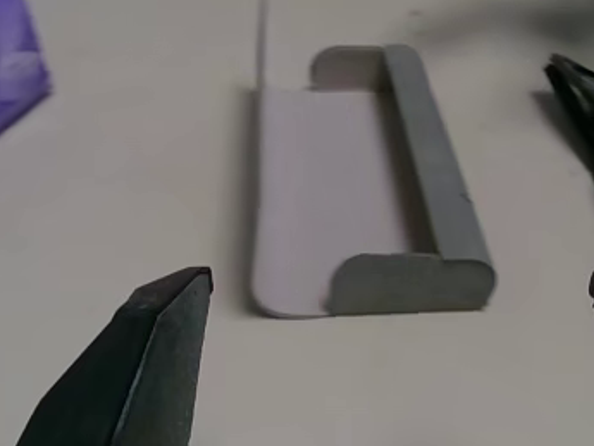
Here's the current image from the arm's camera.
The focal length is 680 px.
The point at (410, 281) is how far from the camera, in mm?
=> 228
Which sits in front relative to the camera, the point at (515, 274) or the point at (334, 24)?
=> point at (515, 274)
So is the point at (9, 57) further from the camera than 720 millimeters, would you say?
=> Nope.
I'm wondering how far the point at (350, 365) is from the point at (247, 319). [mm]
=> 40
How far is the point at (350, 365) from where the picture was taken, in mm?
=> 220
